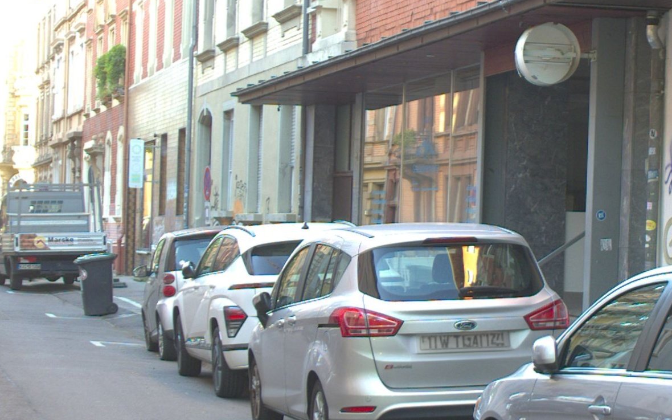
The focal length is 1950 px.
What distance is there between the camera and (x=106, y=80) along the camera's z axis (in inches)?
2624

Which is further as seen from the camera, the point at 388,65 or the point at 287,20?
the point at 287,20

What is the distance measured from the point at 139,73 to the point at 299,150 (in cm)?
2330

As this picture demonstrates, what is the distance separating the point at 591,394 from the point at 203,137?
37969 millimetres

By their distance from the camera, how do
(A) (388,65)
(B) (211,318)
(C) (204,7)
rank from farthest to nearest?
(C) (204,7), (A) (388,65), (B) (211,318)

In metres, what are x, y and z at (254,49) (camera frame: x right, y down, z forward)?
(-1.60, -3.15, 38.53)

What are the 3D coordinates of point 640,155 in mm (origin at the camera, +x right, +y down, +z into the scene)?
(2779, -497, 17835)

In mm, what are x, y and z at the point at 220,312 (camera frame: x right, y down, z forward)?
(-1097, 970, 18540)

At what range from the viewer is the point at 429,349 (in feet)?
40.2

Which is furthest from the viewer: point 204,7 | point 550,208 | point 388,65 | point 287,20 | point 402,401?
point 204,7

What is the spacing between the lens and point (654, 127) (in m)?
17.7

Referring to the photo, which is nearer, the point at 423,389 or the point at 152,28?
the point at 423,389

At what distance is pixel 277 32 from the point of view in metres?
36.0

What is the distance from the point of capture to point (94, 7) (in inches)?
2726

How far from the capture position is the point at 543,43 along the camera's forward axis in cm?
1775

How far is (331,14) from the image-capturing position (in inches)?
1243

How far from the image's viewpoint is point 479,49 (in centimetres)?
2098

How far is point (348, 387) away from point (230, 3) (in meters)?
29.6

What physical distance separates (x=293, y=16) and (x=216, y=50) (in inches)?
372

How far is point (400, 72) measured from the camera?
79.3 feet

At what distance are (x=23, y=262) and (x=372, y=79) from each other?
22.3 metres

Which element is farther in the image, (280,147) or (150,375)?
(280,147)

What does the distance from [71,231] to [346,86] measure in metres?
17.8
